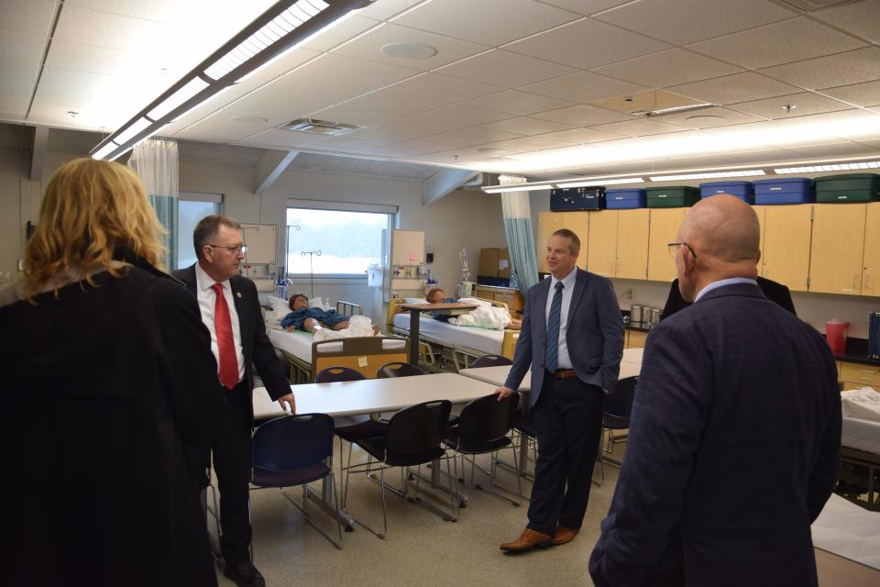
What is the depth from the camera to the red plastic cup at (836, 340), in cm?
731.2
